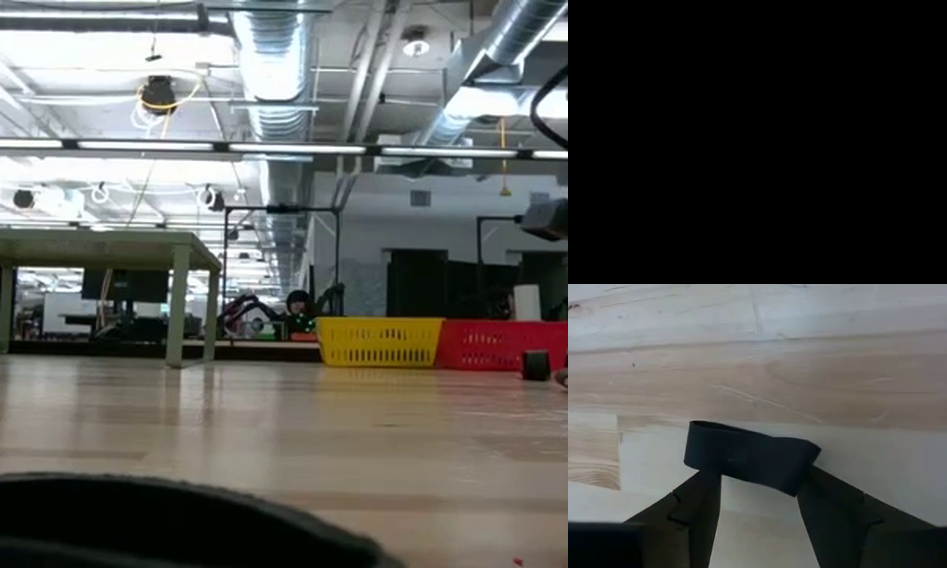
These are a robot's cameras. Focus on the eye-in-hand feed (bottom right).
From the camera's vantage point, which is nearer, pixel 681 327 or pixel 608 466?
pixel 681 327

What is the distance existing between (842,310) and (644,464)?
11.2 cm

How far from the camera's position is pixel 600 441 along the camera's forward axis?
132mm

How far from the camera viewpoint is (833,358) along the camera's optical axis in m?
0.098

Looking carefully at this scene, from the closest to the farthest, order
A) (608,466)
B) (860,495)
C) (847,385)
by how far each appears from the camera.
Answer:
1. (860,495)
2. (847,385)
3. (608,466)

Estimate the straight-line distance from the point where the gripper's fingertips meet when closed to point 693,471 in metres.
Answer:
0.033

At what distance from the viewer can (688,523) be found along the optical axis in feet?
0.192

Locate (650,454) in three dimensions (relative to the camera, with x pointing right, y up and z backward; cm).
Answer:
(-5.4, -1.4, -12.4)

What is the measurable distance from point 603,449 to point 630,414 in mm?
28

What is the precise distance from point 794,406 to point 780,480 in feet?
0.099

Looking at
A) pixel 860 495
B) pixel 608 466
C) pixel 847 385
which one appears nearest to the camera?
pixel 860 495

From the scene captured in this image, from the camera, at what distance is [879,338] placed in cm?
9.4

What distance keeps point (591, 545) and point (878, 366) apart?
9.8 cm

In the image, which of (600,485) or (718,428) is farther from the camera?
(600,485)

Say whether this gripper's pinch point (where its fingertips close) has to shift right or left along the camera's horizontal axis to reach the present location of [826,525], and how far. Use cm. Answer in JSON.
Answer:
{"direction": "right", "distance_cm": 2.0}

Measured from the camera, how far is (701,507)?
68mm

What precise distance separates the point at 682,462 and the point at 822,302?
90 mm

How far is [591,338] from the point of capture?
0.409 feet

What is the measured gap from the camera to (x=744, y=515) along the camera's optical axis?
4.56 inches

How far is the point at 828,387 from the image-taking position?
10.0cm

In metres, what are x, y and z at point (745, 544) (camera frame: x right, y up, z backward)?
(-0.006, -0.055, -0.118)

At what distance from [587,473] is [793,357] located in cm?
12.8

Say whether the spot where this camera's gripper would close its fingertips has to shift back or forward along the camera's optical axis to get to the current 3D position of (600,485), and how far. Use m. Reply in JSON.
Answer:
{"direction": "forward", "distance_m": 0.026}

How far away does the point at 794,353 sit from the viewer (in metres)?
0.101

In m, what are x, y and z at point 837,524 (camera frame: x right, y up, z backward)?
(0.022, -0.027, -0.072)

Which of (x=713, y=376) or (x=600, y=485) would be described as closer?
(x=713, y=376)

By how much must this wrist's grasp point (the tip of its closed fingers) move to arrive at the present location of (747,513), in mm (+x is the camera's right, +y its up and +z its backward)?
(-6, -21, -6)
